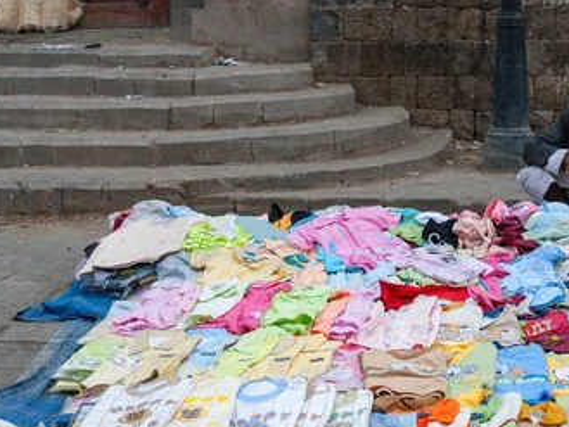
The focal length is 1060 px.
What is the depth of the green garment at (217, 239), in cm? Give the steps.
Endpoints: (184, 240), (252, 238)
True size ≈ 34.9 cm
Size in the image = √((252 - 184)² + (240 - 238)²) = 68 px
Distance from the camera = focal length · true size / size in the image = 1060 · 34.9 / 68 = 544.0 cm
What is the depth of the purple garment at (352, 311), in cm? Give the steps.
Endpoints: (374, 288), (342, 340)
True size ≈ 25.9 cm
Size in the image = √((374 - 342)² + (340 - 288)²) = 61 px
Distance from the camera = focal length · true size / size in the image = 1060 · 25.9 / 61 = 450.1 cm
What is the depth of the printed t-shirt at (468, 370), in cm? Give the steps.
Endpoints: (475, 342), (475, 406)
True size ≈ 23.2 cm
Size in the image = 406 - 342 = 64 px
Distance from the camera = focal length · true size / size in the image = 1060 · 23.2 / 64 = 384.2 cm
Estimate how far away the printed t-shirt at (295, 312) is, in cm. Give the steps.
Endpoints: (261, 327), (329, 288)
True size ≈ 33.7 cm
Size in the image = √((329 - 261)² + (327 - 288)²) = 78 px
Distance from the camera = focal length · true size / size in the image = 1060 · 33.7 / 78 = 458.0 cm
